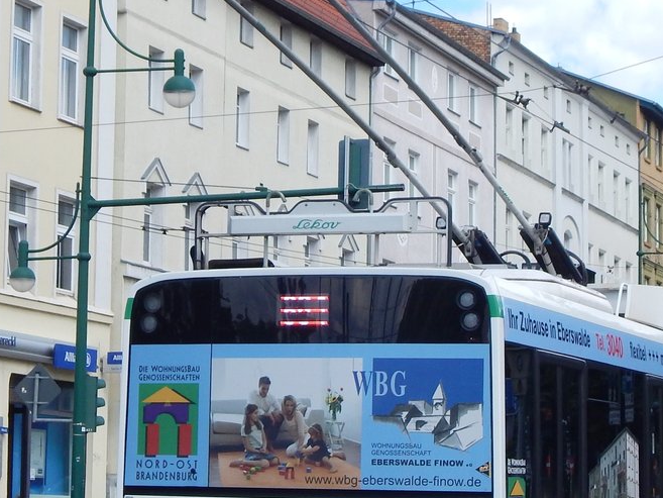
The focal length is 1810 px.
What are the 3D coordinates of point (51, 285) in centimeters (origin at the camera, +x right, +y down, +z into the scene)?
(-551, 72, 3602)

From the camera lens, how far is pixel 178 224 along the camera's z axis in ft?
135

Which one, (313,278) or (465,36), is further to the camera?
(465,36)

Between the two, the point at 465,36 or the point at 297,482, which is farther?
the point at 465,36

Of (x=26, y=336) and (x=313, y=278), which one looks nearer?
(x=313, y=278)

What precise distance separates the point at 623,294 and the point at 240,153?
2940 cm

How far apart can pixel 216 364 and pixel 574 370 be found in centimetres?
260

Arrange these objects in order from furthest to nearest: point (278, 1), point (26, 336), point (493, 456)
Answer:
1. point (278, 1)
2. point (26, 336)
3. point (493, 456)

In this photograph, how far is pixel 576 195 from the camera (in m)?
69.9

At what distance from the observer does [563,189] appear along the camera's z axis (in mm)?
68372

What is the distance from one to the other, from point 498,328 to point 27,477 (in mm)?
26221

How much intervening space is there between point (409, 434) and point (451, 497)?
449mm

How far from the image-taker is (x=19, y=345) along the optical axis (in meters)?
34.4

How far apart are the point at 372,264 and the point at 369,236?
0.62m

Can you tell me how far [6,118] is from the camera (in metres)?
34.5

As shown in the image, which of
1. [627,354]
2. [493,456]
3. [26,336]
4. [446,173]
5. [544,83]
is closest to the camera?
[493,456]

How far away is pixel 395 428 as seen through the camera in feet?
35.5

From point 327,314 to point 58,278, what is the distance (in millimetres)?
25742

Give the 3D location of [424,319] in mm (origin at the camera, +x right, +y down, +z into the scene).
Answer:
(559, 426, 10919)

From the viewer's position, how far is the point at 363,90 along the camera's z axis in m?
51.9

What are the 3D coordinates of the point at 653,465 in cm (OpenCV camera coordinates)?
(260, 174, 1454)

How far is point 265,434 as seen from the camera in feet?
36.4

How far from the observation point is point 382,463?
35.5ft
